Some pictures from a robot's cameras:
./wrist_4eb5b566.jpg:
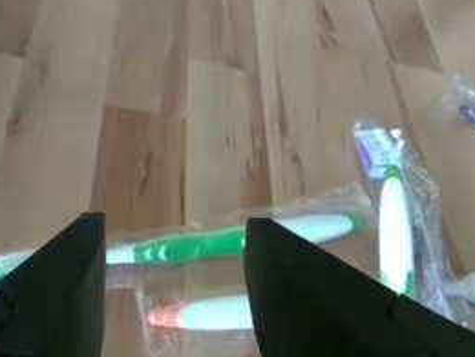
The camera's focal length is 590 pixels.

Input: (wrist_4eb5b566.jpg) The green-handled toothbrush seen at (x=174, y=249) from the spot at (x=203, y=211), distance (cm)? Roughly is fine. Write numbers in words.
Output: three centimetres
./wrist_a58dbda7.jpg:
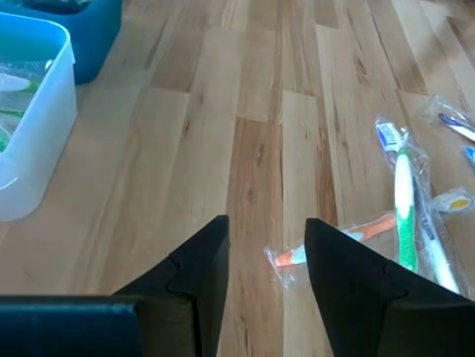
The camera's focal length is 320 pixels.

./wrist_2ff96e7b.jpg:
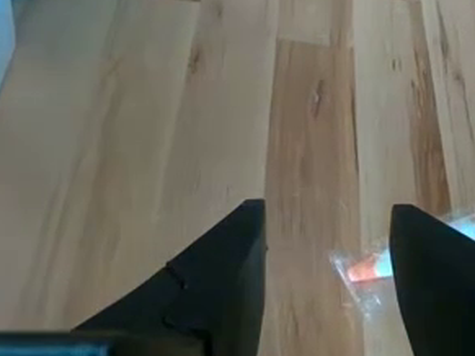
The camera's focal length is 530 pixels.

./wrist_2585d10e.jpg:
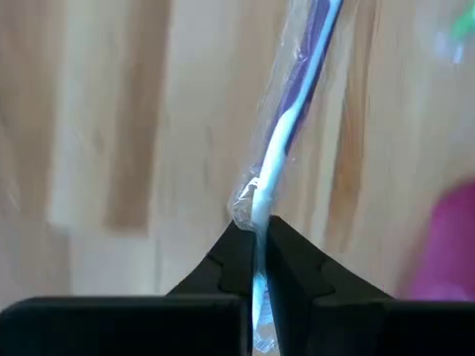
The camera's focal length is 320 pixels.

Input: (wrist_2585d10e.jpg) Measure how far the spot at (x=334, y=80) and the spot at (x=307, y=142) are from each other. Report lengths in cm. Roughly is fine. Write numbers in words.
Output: three centimetres
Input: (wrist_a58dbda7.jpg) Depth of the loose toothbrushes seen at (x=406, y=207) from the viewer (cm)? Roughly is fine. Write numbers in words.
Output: twenty-five centimetres
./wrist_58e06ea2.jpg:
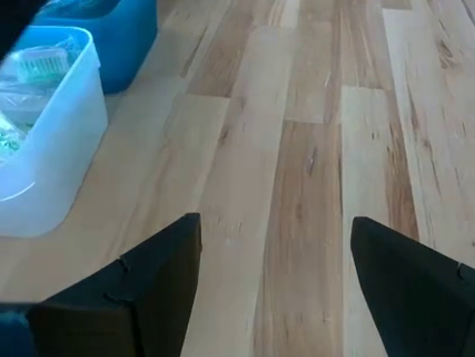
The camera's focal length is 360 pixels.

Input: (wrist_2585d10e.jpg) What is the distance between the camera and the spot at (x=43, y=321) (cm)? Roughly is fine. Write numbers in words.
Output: three centimetres
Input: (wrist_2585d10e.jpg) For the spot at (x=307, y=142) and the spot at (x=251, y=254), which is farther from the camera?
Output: the spot at (x=307, y=142)
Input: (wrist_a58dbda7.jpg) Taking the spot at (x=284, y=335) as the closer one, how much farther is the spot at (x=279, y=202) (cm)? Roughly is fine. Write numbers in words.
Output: six centimetres
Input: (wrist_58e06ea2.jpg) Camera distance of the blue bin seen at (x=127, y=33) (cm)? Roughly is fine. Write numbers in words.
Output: twenty-seven centimetres
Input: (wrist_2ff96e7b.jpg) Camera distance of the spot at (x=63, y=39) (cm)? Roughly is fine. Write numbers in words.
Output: twenty-eight centimetres
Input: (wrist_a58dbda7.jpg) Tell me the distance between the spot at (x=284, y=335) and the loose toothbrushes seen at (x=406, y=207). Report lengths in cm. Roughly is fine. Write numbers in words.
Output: fourteen centimetres
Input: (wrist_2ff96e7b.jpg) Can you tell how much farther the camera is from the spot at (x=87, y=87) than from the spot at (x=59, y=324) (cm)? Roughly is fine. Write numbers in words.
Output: six centimetres
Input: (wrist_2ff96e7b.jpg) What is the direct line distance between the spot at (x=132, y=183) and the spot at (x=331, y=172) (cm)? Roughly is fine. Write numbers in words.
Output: nine centimetres
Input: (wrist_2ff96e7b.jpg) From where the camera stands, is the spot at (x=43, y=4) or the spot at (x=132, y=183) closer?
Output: the spot at (x=132, y=183)
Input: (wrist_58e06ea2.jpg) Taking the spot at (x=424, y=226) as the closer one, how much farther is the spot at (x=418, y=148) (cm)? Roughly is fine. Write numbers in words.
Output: four centimetres
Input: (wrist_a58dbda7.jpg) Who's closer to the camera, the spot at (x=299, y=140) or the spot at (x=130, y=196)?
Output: the spot at (x=130, y=196)
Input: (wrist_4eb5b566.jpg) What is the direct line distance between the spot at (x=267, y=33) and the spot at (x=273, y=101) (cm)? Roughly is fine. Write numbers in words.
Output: six centimetres
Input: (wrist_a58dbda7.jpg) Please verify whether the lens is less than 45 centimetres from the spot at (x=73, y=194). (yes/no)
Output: yes
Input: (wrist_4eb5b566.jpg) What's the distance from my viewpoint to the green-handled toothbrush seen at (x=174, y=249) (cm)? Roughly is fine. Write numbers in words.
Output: twenty-six centimetres
